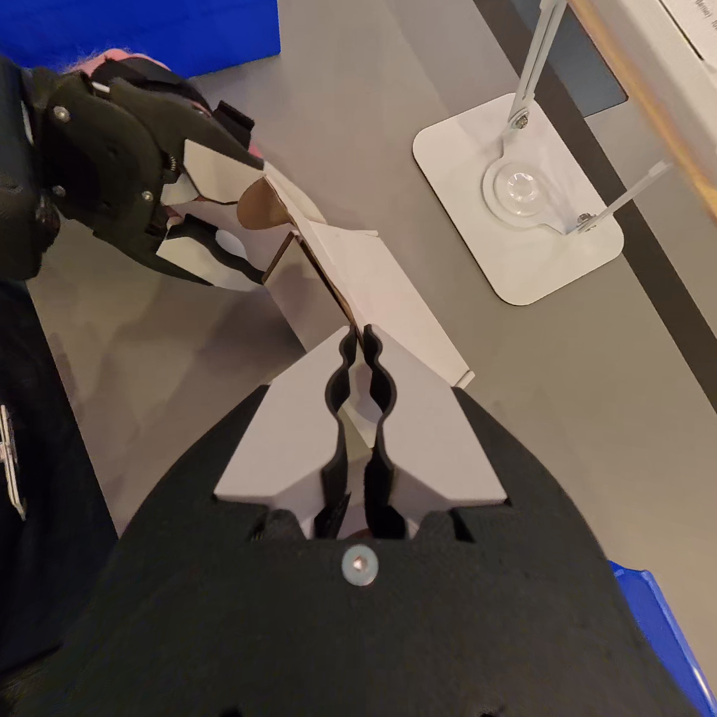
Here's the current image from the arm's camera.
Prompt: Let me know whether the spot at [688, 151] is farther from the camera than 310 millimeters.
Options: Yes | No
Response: No

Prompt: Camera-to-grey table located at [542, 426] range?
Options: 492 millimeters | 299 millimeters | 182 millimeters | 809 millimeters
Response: 299 millimeters

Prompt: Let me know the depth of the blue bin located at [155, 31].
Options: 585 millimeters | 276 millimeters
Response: 276 millimeters

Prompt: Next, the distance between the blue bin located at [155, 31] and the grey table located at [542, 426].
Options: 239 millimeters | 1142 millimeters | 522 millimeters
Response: 522 millimeters

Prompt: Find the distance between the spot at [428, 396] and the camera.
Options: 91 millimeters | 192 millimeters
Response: 91 millimeters

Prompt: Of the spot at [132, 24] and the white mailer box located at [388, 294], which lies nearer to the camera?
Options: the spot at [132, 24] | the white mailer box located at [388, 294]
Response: the white mailer box located at [388, 294]

